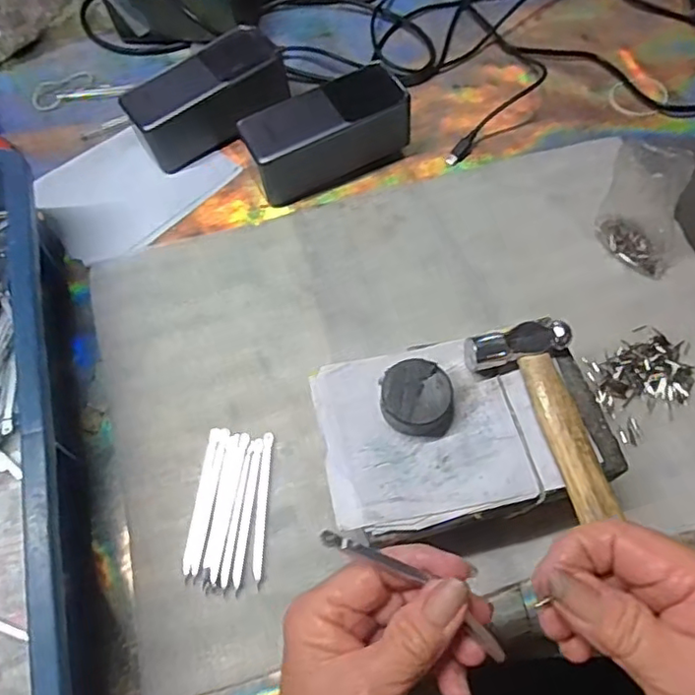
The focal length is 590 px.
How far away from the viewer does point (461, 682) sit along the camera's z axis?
0.784ft

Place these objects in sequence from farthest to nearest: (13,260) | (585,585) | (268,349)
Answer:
(268,349) → (13,260) → (585,585)

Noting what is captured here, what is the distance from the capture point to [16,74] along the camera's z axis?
0.533 metres

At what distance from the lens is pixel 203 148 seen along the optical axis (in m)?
0.481

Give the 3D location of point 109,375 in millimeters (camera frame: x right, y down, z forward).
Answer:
(-164, 19, 407)

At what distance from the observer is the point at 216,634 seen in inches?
13.36

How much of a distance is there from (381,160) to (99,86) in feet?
0.873

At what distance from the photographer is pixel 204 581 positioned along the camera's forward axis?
34.8 cm

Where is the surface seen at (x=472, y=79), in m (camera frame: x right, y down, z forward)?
(0.110, -0.238, 0.521)

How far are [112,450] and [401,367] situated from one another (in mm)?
202

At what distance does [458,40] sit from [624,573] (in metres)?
0.488

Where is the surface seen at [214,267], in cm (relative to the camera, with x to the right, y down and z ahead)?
(-10.1, -6.0, 44.3)

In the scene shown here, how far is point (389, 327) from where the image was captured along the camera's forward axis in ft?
1.367

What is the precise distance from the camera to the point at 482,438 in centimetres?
32.6

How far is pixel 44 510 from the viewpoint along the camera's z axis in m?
0.301

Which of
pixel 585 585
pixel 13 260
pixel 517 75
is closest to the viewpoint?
pixel 585 585

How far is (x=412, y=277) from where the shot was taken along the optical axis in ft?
1.433

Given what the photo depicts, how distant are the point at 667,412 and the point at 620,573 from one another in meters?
0.211

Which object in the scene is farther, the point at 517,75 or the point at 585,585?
the point at 517,75

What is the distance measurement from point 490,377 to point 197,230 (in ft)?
0.835

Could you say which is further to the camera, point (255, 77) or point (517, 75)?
point (517, 75)

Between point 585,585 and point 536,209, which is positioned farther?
point 536,209
